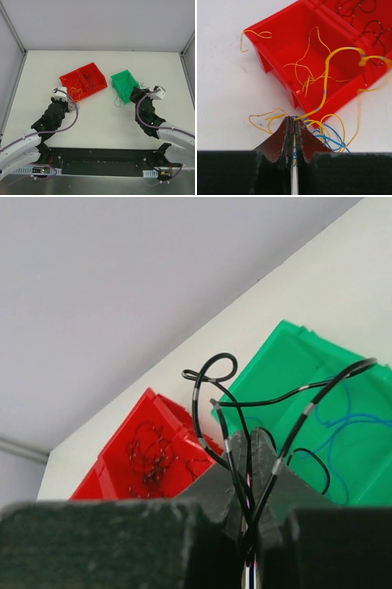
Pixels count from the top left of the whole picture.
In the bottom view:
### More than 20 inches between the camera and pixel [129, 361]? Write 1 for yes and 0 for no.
1

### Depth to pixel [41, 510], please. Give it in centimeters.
3.6

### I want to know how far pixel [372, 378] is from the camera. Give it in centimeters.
25.0

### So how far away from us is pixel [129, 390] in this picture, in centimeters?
76.1

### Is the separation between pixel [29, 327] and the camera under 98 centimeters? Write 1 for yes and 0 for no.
1

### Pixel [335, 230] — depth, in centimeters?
49.2

